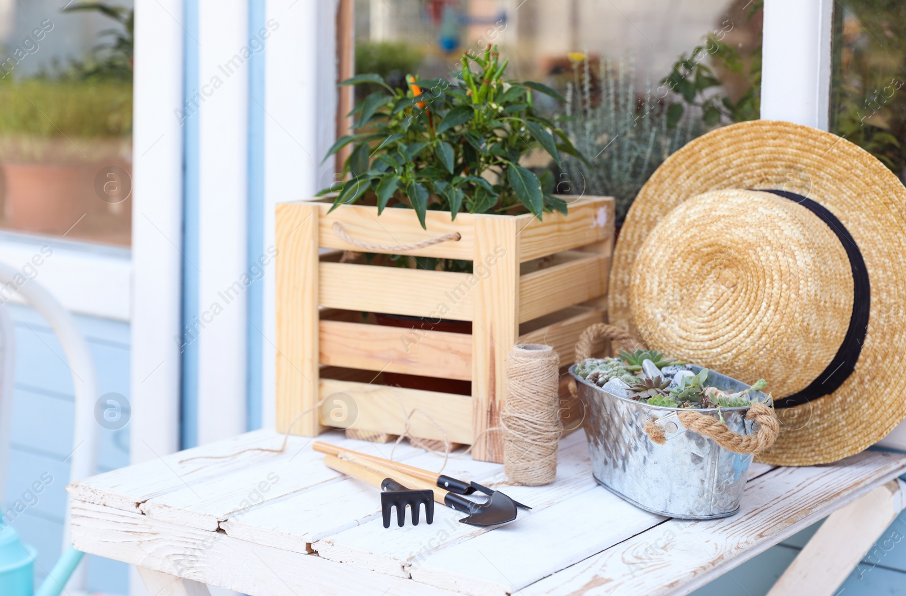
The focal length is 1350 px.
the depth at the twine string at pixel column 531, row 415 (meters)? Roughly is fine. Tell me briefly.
Close to 1.2 metres.

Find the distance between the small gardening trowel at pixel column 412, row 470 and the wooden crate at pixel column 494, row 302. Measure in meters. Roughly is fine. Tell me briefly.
About 0.2 metres.

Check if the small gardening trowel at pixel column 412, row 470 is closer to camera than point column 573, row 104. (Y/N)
Y

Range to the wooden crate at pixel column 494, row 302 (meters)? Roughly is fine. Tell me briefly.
Its depth is about 1.3 metres.

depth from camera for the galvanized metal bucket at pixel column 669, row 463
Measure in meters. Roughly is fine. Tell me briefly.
1.1 metres.

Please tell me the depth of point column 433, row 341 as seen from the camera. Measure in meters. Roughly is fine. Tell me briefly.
The depth is 1.3 metres.

